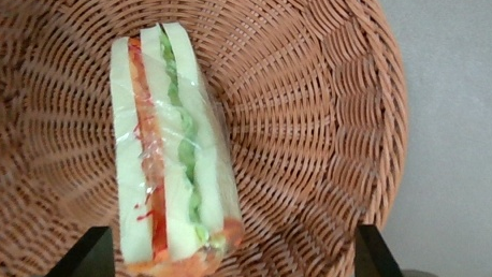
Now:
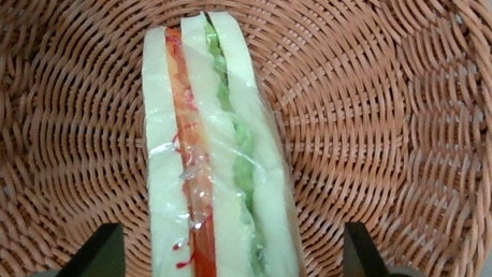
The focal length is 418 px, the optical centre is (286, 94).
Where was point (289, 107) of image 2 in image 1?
[234, 97]
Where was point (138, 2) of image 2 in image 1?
[104, 17]
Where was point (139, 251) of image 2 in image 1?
hidden
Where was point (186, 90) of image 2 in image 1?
[144, 90]
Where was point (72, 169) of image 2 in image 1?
[60, 156]
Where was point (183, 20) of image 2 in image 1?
[142, 31]
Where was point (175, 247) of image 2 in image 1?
[136, 206]
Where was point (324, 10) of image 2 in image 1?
[259, 16]
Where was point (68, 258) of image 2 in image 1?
[62, 228]
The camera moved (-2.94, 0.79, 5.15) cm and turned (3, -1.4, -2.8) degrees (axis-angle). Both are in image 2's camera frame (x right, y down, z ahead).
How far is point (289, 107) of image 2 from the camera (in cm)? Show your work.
In image 1: (234, 97)
Lens distortion: small
Corrected for the turn = (234, 97) rotated by (-3, 1.4, 2.8) degrees = (244, 117)
Shift in x = 244 - 289 = -45 px
Pixels from centre = 244 - 286 = -42 px
Depth = (focal length · move right - pixels from centre · move ahead) / shift = (418 · (-2.94) - (-42) · 5.15) / (-45) = (-1228.92 - (-216.3)) / (-45) = -1012.62 / (-45) = 22.5 cm
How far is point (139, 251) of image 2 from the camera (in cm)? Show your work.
In image 1: hidden, so can't triangulate
Estimated depth ≈ 24.3 cm
